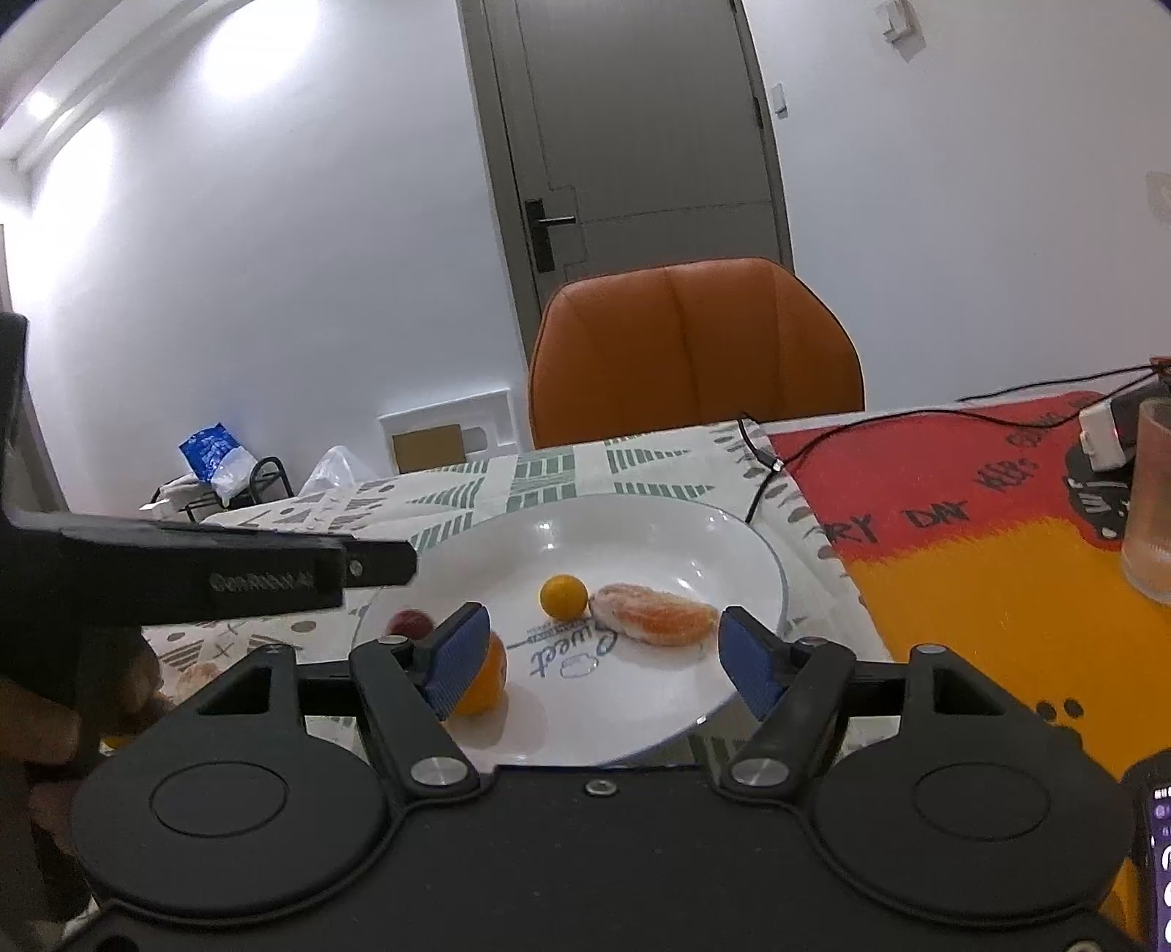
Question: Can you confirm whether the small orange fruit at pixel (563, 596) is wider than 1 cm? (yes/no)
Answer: yes

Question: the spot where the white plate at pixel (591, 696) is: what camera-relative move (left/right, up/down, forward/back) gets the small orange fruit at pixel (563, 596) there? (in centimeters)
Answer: right: 1.5 cm, down: 3.6 cm, back: 4.7 cm

